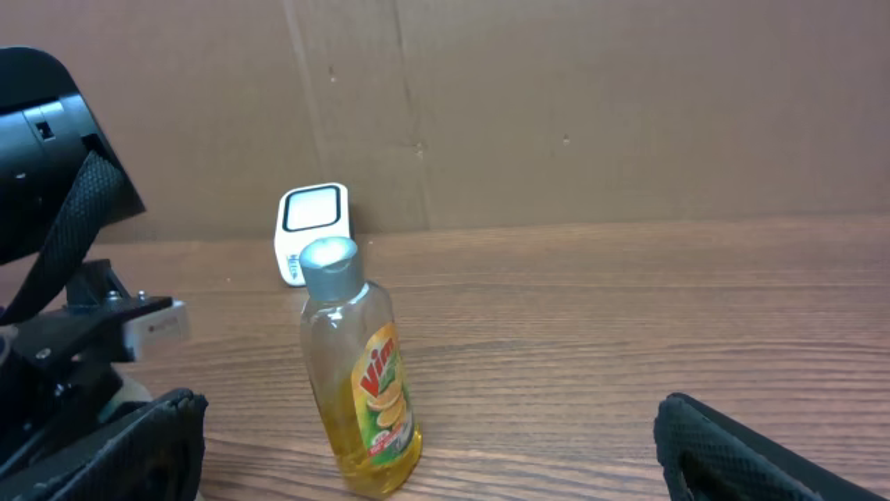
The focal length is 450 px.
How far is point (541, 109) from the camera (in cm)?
55.5
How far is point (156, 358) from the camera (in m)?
0.452
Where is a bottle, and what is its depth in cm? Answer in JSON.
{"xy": [348, 326], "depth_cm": 24.0}
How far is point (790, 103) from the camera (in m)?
0.497
